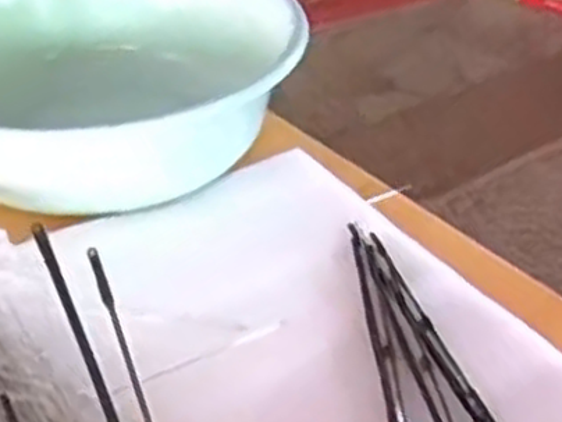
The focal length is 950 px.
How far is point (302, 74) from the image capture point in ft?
8.37

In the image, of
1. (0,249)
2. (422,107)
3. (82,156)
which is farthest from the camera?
(422,107)

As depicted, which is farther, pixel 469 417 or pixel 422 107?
pixel 422 107

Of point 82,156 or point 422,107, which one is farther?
point 422,107

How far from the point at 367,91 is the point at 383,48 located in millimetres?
122

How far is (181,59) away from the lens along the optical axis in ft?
2.55

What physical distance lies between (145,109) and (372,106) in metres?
1.77

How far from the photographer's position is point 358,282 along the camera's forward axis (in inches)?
22.96

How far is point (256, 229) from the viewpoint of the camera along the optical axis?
0.62 metres

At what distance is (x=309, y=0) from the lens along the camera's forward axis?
2.64 metres

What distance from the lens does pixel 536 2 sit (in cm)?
258.3

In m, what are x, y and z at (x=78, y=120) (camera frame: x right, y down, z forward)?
(-0.174, -0.078, 0.834)

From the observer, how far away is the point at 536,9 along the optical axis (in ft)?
8.33

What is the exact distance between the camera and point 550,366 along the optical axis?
0.52 meters

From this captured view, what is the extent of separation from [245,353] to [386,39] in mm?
2028

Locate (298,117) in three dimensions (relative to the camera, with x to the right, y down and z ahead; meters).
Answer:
(0.047, -0.251, 2.567)

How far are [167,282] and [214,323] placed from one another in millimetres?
43

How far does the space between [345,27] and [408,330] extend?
6.591ft

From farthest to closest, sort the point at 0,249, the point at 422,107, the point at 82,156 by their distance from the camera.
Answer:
the point at 422,107 > the point at 82,156 > the point at 0,249

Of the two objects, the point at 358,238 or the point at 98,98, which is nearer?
the point at 358,238

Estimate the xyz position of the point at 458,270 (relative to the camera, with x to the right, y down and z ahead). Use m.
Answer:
(0.114, 0.039, 0.608)

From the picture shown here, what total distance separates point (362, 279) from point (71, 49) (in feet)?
1.14

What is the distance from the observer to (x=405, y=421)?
49.5 centimetres
